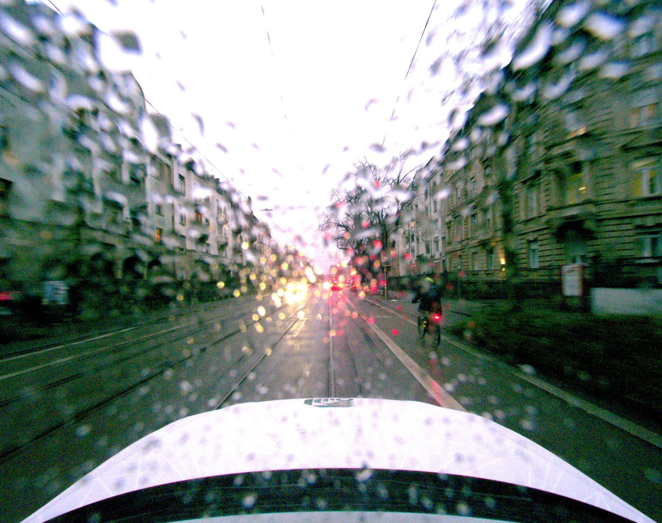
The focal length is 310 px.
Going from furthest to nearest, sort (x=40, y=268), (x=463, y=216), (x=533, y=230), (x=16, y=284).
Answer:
(x=463, y=216), (x=533, y=230), (x=40, y=268), (x=16, y=284)

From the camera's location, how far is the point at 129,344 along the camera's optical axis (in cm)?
830

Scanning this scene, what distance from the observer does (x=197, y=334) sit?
30.8ft

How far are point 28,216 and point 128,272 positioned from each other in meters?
8.38

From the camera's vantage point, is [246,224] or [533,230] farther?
[246,224]

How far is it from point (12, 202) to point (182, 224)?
1912 centimetres

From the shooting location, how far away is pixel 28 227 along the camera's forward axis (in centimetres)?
1735

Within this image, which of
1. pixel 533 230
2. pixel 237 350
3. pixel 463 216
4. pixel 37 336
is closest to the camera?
pixel 237 350

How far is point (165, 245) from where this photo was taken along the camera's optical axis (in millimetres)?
28035

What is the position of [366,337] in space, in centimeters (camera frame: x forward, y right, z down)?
(828, 94, 206)

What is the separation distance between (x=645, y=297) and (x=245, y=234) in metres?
61.0

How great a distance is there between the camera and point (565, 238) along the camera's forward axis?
19992 millimetres

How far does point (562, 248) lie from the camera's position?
20.1 m

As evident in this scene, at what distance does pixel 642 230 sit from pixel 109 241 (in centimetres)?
3315

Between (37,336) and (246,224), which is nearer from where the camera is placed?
(37,336)

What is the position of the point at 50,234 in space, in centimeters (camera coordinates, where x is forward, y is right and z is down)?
(1831, -1700, -156)

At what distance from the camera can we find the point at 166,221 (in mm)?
32440

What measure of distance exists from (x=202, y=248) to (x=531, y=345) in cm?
4044

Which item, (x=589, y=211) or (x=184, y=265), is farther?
(x=184, y=265)

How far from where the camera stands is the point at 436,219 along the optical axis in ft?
142

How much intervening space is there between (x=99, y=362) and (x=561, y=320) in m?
9.69

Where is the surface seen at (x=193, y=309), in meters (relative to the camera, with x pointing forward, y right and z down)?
(19.19, -8.85, 3.06)

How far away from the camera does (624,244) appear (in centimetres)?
1795
